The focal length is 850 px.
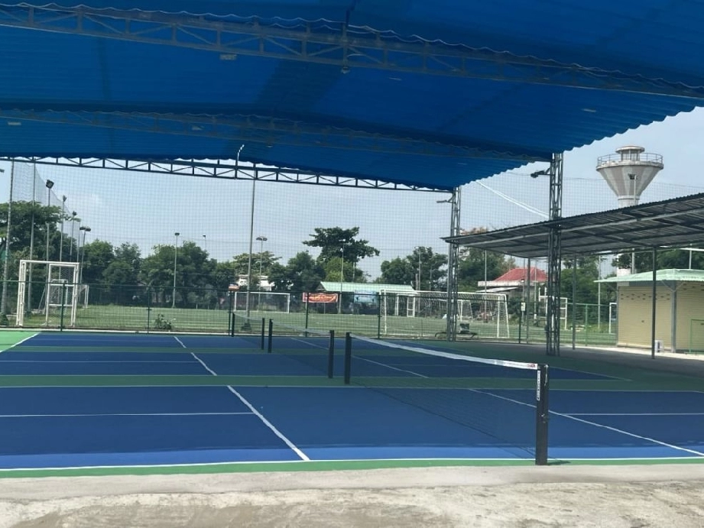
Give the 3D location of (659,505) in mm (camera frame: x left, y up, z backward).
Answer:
(-2810, -2212, -7915)

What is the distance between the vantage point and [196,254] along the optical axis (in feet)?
183

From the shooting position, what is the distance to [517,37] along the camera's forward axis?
17435mm

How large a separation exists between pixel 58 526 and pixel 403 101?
17909 millimetres

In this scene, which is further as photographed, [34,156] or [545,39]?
[34,156]

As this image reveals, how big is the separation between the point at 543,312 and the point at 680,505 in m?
37.8

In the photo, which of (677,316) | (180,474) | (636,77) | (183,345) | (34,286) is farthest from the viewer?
(34,286)

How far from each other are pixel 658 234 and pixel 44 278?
35.0 meters

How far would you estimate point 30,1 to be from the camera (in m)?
15.6

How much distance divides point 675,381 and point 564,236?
8948mm

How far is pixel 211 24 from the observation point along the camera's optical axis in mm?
16441

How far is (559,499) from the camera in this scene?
7976 millimetres

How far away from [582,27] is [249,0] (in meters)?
6.39

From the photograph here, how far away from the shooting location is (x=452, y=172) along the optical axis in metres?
32.1

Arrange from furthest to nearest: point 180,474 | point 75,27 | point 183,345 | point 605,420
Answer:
point 183,345 → point 75,27 → point 605,420 → point 180,474

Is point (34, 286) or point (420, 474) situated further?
point (34, 286)

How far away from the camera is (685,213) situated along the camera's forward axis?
22.4m

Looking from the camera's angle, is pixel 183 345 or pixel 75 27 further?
pixel 183 345

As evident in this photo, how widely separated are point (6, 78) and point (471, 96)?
453 inches

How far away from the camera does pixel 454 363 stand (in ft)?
82.6

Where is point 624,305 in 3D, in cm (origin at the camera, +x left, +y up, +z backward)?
(-1267, -193, -4025)

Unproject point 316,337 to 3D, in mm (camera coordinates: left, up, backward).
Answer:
(1593, -3305, -38342)

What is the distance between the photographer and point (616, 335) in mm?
43213
